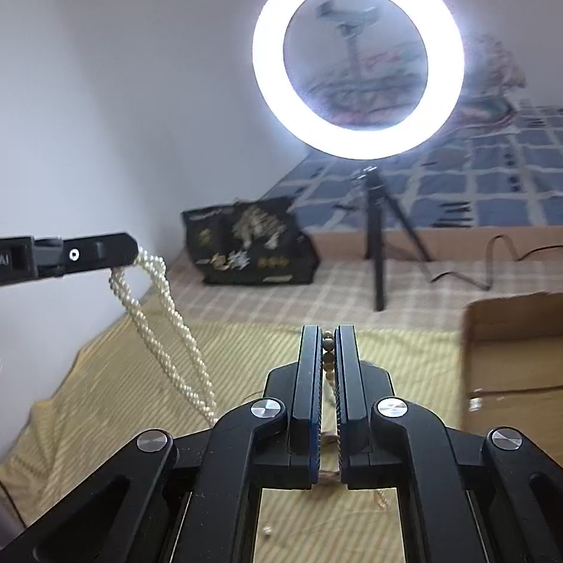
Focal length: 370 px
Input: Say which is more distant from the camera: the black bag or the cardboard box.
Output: The black bag
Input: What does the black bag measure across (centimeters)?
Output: 14.4 centimetres
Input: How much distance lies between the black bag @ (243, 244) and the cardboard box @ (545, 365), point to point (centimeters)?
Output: 49.8 centimetres
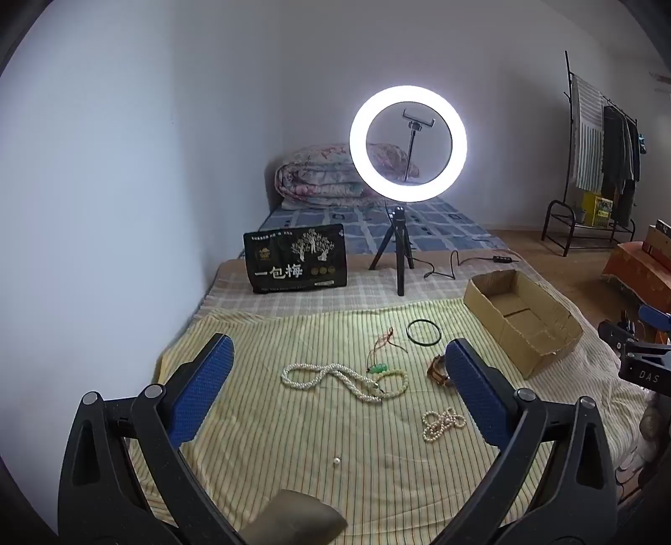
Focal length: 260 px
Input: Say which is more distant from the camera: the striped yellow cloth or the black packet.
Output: The black packet
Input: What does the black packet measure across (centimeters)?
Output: 14.6 centimetres
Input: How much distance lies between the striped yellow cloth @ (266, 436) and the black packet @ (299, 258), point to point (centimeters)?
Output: 39.6 centimetres
